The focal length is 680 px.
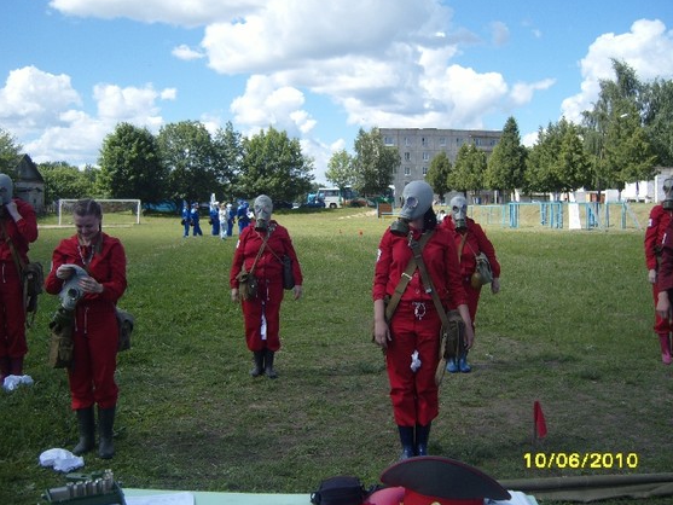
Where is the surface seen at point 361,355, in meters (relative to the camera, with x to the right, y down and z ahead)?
(0.39, 1.58, 10.52)

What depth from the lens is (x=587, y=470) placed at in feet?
18.9

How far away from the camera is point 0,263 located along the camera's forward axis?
7783mm

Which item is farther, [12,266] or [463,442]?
[12,266]

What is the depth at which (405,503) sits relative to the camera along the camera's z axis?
3845mm

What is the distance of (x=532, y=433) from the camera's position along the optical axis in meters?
6.77

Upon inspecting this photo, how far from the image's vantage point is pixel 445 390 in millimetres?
8464

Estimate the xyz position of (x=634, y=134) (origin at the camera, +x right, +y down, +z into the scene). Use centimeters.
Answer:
(2358, -931, 5382)

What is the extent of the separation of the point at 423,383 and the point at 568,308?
31.3 feet

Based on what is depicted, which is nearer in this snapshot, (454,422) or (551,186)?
(454,422)

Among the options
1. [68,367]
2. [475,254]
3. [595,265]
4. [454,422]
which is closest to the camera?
[68,367]

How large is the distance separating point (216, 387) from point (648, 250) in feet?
19.9

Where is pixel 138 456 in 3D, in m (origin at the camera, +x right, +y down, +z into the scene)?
(-1.79, 1.84, 6.23)

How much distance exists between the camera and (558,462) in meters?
5.88

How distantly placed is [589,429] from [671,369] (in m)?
3.07

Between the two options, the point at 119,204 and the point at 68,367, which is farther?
the point at 119,204

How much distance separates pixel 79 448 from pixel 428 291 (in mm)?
3436

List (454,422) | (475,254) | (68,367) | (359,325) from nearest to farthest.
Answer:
(68,367)
(454,422)
(475,254)
(359,325)

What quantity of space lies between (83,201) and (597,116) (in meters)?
75.0

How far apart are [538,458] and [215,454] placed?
9.44ft

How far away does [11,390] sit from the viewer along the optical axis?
7.86 m

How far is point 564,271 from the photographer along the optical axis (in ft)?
66.6

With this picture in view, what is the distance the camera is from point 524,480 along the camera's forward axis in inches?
201
